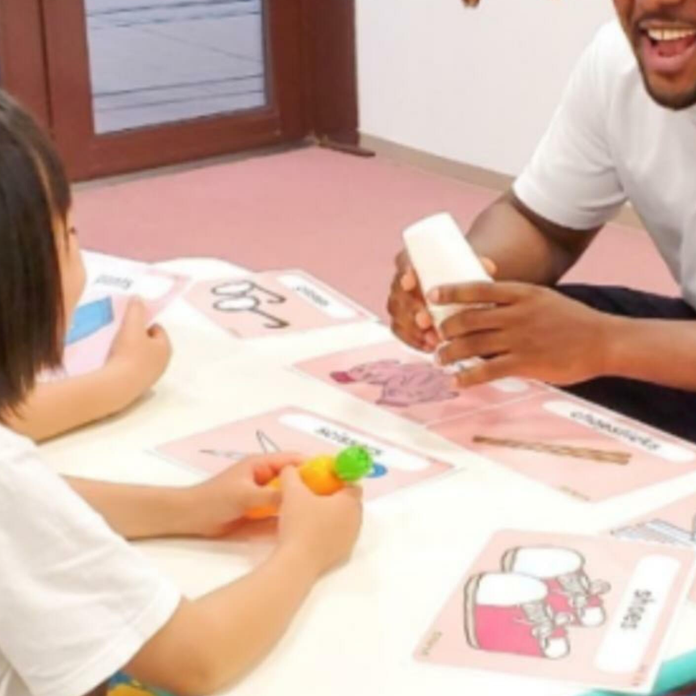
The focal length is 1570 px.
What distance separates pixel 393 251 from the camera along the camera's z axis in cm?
379

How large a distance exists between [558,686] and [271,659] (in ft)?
0.61

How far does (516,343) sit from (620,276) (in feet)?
6.96

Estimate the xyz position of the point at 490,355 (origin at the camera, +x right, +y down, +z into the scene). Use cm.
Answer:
(13, 1, 148)

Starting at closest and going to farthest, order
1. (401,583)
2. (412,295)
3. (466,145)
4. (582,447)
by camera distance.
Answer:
(401,583) < (582,447) < (412,295) < (466,145)

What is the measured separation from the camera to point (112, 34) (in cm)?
475

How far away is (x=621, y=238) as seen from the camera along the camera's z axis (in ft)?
12.6

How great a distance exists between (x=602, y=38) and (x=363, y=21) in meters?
2.75

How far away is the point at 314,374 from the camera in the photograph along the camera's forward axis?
1.53 m

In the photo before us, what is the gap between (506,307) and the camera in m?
1.46

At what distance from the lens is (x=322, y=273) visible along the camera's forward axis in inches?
142

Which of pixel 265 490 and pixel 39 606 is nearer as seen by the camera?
pixel 39 606

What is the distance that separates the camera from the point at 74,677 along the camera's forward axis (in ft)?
3.13

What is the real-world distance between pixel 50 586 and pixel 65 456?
42 centimetres

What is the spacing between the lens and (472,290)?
1435 millimetres

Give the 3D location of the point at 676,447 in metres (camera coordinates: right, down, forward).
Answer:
(0.28, 0.08, 1.35)

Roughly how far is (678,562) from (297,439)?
0.38 m

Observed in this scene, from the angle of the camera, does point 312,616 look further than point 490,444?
No

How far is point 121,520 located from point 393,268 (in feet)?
7.99

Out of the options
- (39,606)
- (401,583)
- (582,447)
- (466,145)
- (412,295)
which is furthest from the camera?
(466,145)

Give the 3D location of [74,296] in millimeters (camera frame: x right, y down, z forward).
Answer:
(-199, -38, 1138)

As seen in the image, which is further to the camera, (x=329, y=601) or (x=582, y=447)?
(x=582, y=447)

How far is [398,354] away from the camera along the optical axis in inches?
62.9
